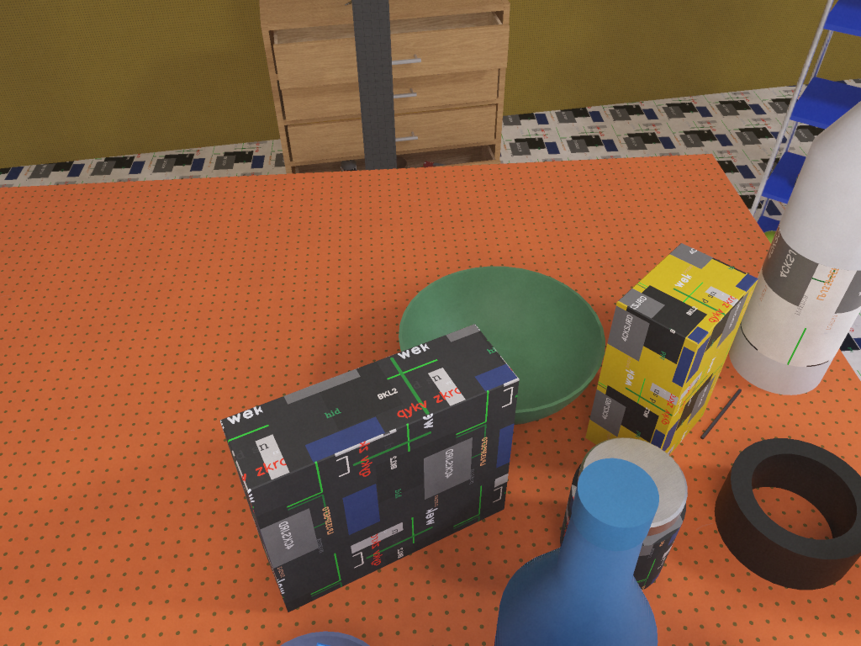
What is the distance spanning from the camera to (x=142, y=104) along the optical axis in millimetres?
2592

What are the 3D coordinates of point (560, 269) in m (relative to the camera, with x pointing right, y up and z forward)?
(0.147, 0.061, 0.826)

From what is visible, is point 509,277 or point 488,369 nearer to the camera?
point 488,369

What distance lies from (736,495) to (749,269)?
13.79 inches

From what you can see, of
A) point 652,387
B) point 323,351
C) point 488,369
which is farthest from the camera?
point 323,351

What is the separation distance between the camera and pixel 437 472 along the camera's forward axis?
0.518 metres

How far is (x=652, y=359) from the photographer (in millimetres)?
547

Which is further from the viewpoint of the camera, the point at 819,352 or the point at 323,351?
the point at 323,351

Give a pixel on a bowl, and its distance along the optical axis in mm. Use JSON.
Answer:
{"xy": [518, 328], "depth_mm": 738}

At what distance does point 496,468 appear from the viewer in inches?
21.88

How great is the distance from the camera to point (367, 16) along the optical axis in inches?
55.03

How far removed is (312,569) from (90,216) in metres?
0.599

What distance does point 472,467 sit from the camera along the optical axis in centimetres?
53.7

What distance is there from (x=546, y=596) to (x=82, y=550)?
42.7 cm

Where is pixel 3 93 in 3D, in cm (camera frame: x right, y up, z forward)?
(-145.2, 77.9, 247.6)

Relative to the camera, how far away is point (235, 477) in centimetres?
63.2

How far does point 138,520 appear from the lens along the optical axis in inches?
23.73

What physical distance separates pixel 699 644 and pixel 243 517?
1.199 ft
